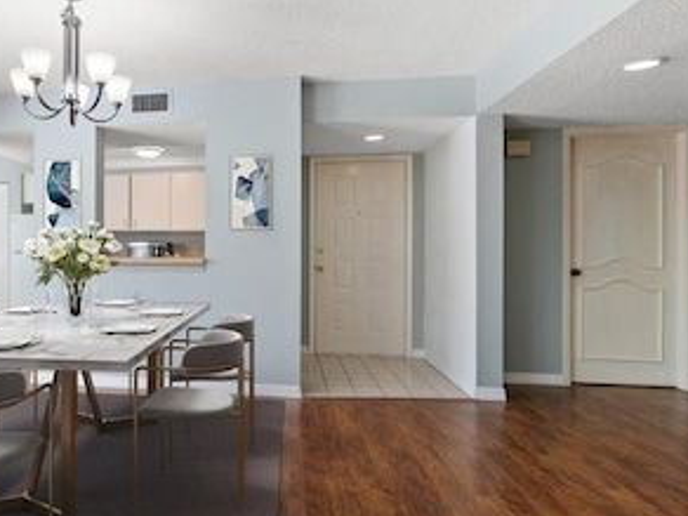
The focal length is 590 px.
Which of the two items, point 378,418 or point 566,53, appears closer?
point 566,53

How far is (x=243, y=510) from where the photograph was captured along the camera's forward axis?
265cm

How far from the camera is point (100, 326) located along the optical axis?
2.69 metres

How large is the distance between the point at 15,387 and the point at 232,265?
10.1 ft

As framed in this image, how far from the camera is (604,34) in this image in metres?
3.33

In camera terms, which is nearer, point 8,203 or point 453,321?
point 453,321

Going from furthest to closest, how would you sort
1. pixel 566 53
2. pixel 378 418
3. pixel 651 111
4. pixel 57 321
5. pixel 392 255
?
pixel 392 255 → pixel 651 111 → pixel 378 418 → pixel 566 53 → pixel 57 321

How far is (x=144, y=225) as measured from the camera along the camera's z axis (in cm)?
636

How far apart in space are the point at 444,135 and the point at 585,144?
117 centimetres

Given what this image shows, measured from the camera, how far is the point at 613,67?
13.0 ft

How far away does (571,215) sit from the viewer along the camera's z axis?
591cm

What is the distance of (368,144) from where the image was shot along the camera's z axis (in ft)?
20.8

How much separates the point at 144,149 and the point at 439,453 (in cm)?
437

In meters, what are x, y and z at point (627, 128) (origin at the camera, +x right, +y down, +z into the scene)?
(2.29, -1.12, 5.90)

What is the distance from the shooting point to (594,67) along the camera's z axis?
3.94m

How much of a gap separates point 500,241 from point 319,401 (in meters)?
1.90

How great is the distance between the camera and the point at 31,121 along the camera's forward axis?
4728mm

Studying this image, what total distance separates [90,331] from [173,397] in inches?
20.2

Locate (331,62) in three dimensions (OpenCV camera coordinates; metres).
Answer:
(-0.16, -1.49, 4.58)

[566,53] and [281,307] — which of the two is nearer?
[566,53]

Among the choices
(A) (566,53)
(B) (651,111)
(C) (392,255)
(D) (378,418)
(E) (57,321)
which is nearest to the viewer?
(E) (57,321)

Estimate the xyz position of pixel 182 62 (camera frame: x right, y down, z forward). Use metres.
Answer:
(-1.24, -1.47, 4.25)

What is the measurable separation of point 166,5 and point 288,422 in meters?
2.82
